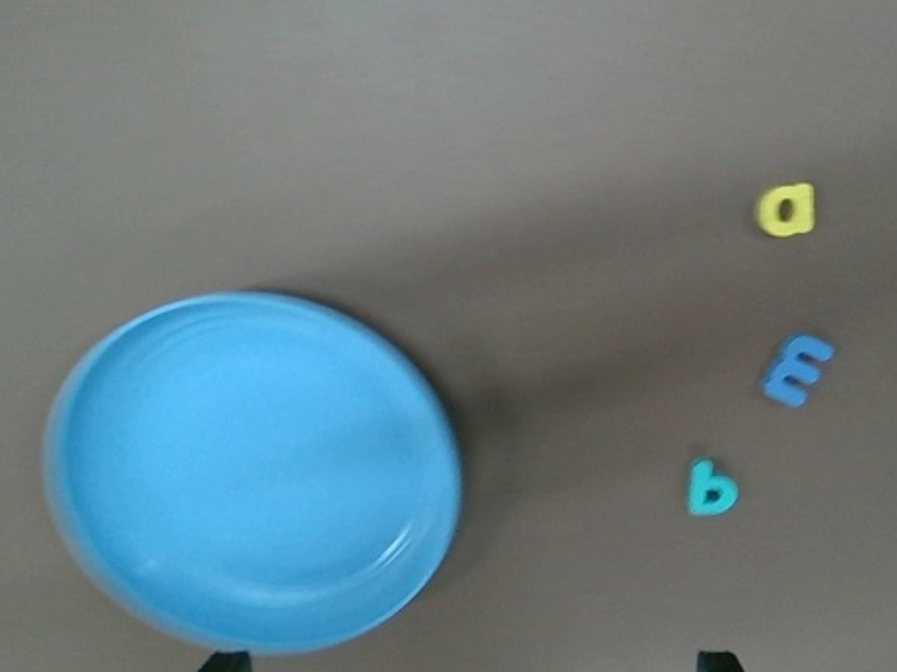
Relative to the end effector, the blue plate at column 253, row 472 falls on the left.
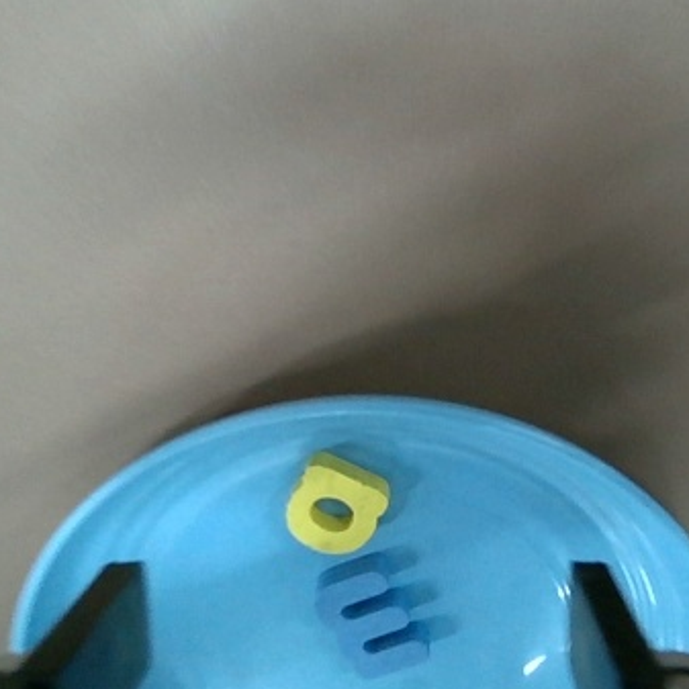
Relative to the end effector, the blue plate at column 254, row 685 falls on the left.
